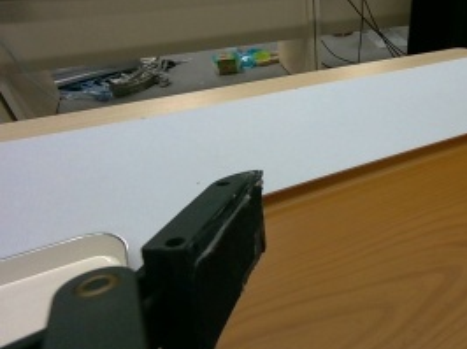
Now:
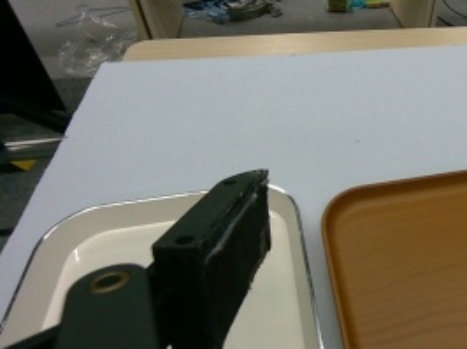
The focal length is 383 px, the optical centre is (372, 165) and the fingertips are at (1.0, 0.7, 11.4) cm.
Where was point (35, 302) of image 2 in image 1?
out of view
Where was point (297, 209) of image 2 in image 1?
[126, 248]
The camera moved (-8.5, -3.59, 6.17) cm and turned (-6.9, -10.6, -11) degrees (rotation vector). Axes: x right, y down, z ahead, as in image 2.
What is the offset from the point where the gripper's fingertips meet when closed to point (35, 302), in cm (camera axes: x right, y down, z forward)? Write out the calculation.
In image 1: out of view, so can't triangulate
Depth ~ 21.8 cm
Right of the camera ~ -19.4 cm
Down from the camera ~ 7.9 cm
From the fingertips = (right, down, depth) - fingertips = (-19.4, 7.9, 21.8) - (1.0, 0.7, 11.4) = (-20.4, 7.2, 10.4) cm
Would the fingertips close on that exact spot? no
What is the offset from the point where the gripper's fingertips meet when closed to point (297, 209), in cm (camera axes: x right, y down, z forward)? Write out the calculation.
In image 1: (126, 248)
Lens distortion: small
With the camera's turn undone = (126, 248) rotated by (6.9, 10.6, 11) degrees = (212, 159)
Parallax in x = 212 - 297 = -85 px
Pixels from centre = 212 - 372 = -160 px
Depth = (focal length * move right - pixels from centre * move ahead) / parallax = (383 * (-8.5) - (-160) * 6.17) / (-85) = (-3255.5 - (-987.2)) / (-85) = -2268.3 / (-85) = 26.7 cm
Right of the camera = (x - centre x) * depth / focal length = (297 - 372) * 26.7 / 383 = -5.2 cm
Down from the camera = (y - centre y) * depth / focal length = (209 - 165) * 26.7 / 383 = 3.1 cm
From the fingertips = (right, down, depth) - fingertips = (-5.2, 3.1, 26.7) - (1.0, 0.7, 11.4) = (-6.2, 2.4, 15.3) cm
Would the fingertips close on that exact spot? no
